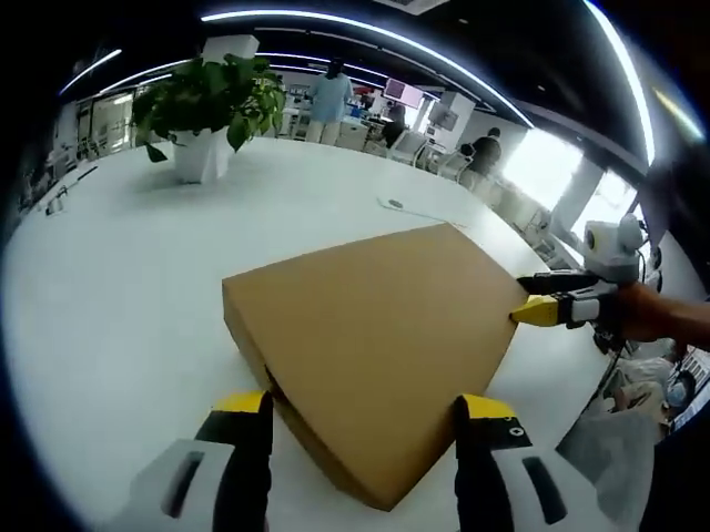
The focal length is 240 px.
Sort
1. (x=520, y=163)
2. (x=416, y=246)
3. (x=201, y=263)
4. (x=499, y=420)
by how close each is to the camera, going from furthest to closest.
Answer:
(x=520, y=163), (x=201, y=263), (x=416, y=246), (x=499, y=420)

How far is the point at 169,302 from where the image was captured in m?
0.190

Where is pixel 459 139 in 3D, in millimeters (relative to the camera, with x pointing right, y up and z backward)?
(2306, 3643, -4539)

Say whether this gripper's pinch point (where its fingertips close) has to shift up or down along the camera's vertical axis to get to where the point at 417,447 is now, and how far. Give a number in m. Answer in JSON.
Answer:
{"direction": "down", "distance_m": 0.021}

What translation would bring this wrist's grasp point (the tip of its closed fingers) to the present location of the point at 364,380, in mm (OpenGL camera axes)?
(2, 7, 21)

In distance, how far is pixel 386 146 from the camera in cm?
235.6

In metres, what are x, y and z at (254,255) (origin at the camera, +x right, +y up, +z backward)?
(-0.147, 0.043, -0.283)

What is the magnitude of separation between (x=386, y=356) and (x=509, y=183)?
5074 millimetres

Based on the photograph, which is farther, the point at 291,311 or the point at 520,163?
the point at 520,163

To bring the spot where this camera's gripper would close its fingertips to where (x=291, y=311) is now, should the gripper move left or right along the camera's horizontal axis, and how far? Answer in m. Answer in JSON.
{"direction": "left", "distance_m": 0.036}

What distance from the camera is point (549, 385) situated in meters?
0.274

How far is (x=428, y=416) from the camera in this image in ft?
0.323

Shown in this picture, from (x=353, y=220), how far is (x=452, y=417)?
388mm

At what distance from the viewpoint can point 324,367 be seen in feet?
0.333

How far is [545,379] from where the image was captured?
280mm

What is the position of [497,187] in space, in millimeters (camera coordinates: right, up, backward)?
(2508, 1901, -3640)

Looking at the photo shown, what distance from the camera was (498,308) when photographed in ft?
0.602

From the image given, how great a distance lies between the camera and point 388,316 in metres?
0.136

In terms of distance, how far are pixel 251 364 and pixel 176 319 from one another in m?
0.145

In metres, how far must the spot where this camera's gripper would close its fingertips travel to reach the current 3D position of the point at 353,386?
0.026

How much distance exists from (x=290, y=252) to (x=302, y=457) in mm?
252

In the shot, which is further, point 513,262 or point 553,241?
point 553,241

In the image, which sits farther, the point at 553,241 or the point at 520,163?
the point at 520,163

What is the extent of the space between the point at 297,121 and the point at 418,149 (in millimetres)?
1518

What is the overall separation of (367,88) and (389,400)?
267.35 inches

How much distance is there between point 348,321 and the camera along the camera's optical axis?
0.407 feet

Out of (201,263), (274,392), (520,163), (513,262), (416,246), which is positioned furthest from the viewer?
(520,163)
